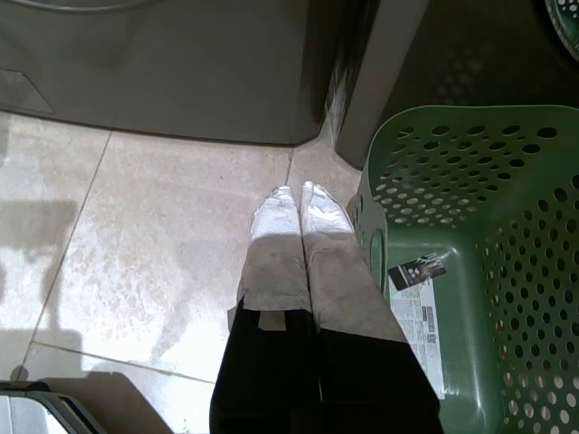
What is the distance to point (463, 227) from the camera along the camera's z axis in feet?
2.231

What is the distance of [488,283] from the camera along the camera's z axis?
65.5cm

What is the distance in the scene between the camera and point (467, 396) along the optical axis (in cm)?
62.5

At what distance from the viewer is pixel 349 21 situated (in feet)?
1.695

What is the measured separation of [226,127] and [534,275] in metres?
0.502

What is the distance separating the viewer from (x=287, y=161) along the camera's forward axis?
2.478 ft

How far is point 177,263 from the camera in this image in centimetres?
67.8

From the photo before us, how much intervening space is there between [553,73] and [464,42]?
0.103 metres

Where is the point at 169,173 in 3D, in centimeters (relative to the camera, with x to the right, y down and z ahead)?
(-21.5, -7.8, 73.4)

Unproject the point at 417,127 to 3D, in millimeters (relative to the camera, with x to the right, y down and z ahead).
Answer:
(139, -98, 465)

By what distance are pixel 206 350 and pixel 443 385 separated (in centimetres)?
35.6

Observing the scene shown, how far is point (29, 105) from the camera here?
0.706m

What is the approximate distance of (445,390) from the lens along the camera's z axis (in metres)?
0.629

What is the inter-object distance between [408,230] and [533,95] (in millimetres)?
269

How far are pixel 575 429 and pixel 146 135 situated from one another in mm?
747

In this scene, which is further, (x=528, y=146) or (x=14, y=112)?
(x=14, y=112)

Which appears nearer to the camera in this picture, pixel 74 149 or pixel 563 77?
pixel 563 77

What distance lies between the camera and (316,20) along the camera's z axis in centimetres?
49.1

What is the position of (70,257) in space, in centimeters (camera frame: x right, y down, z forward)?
(-36.3, 6.8, 66.9)

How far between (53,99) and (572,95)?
73.9 cm

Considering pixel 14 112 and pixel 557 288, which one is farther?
pixel 14 112
